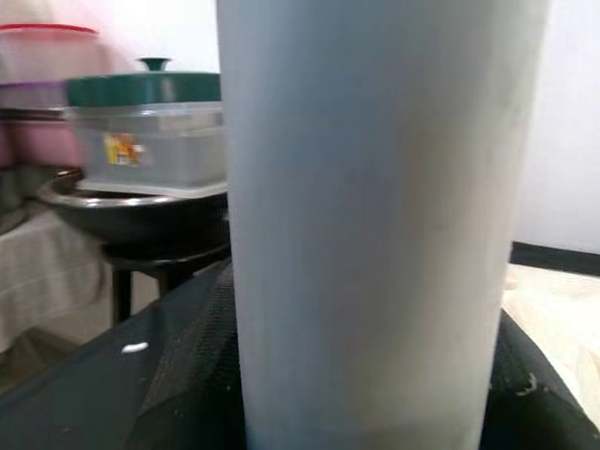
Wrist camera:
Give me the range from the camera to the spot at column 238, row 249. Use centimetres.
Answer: approximately 6.1 centimetres
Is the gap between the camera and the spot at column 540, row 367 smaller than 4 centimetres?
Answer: no
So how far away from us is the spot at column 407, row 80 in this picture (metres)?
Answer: approximately 0.047 metres
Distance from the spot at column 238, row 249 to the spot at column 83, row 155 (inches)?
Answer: approximately 29.2 inches
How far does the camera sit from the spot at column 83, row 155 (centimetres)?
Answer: approximately 68.9 centimetres
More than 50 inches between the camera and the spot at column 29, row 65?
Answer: no
